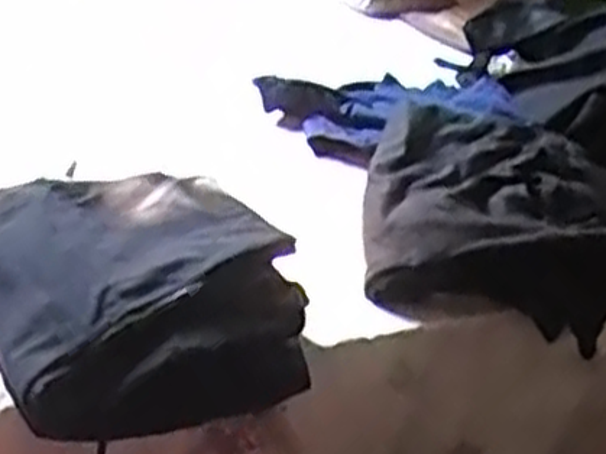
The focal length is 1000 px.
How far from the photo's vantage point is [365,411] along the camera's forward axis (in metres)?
0.815

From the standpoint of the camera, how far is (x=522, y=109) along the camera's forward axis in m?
1.094

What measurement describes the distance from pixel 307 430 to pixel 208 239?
17.6 cm

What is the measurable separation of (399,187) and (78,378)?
0.395 meters

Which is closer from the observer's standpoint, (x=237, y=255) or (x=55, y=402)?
(x=55, y=402)

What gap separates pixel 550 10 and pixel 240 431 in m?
0.650

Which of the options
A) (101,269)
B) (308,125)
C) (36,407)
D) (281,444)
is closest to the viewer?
(36,407)

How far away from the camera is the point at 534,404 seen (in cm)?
89.6

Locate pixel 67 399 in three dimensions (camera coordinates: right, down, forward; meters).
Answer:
(-0.150, 0.110, 0.633)

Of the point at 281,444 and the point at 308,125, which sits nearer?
the point at 281,444

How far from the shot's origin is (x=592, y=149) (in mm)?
1031

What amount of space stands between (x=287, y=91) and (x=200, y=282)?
0.469 m

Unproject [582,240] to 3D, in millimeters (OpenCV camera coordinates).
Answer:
(231, 11, 851)

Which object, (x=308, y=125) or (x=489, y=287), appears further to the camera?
(x=308, y=125)

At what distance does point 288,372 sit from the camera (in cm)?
72.9

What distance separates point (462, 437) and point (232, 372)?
0.272 m

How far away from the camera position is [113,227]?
764 millimetres

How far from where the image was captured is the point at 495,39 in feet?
3.920

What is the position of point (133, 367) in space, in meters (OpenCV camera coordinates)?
(-0.112, 0.093, 0.657)

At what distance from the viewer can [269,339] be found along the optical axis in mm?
712

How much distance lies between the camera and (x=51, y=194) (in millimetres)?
770

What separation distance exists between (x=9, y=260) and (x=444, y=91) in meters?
0.671

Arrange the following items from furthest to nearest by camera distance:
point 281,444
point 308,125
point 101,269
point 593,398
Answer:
point 308,125 > point 593,398 > point 281,444 > point 101,269
